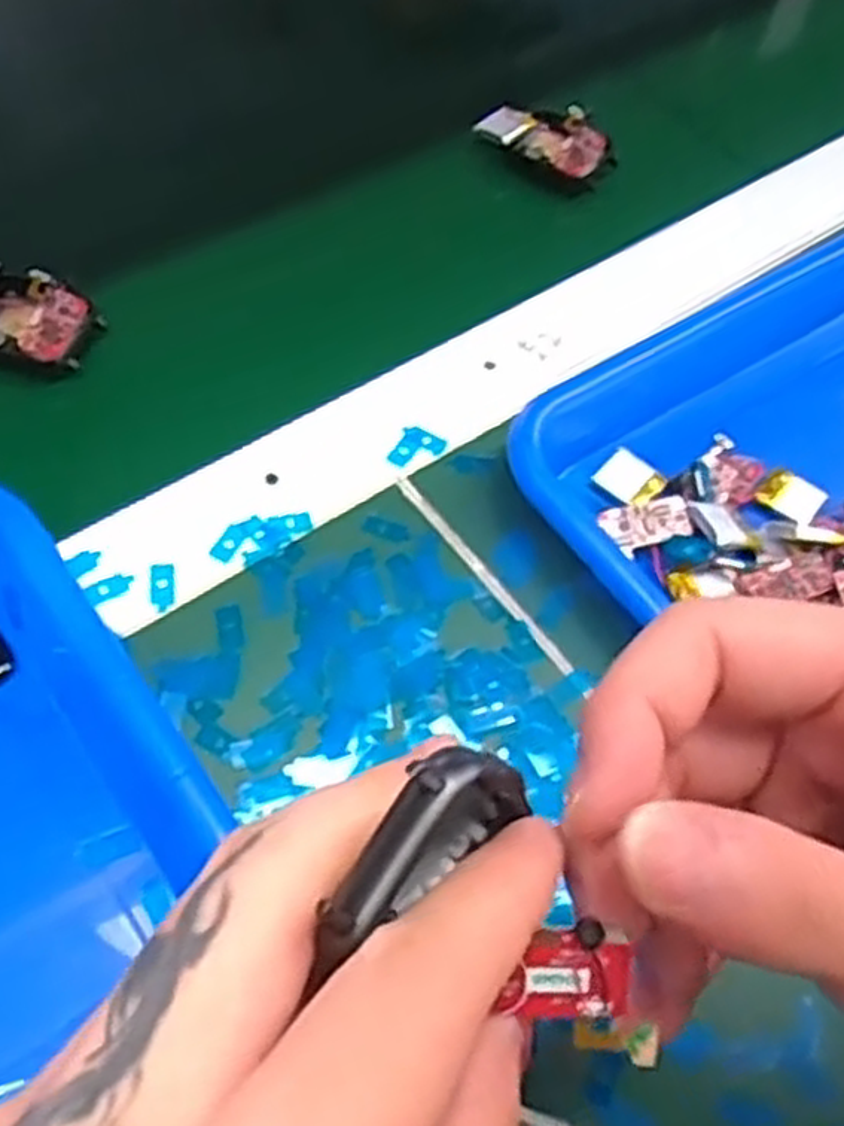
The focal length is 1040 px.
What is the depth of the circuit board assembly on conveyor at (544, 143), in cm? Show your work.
Edge pixels: (502, 105), (601, 178)
True span ≈ 5.5 cm
Span in the image = sqrt((601 - 502)^2 + (178 - 105)^2) = 123 px
Distance = focal length * true span / span in the image = 1040 * 5.5 / 123 = 46.5 cm
